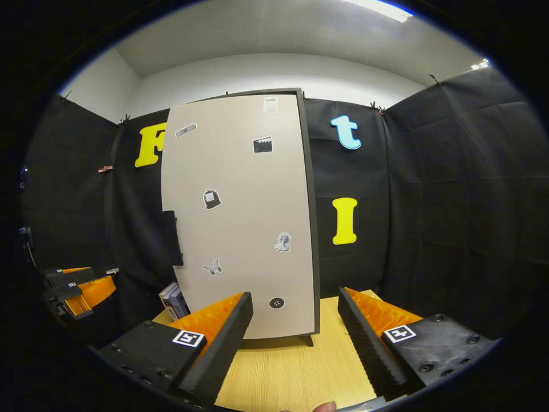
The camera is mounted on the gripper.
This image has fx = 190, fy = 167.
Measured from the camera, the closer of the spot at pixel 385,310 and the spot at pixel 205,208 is the spot at pixel 385,310.
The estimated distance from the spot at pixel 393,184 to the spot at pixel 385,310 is 106 cm.
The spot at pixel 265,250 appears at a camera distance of 40 cm.
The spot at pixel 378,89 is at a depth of 97 cm.
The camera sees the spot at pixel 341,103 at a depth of 91 cm.
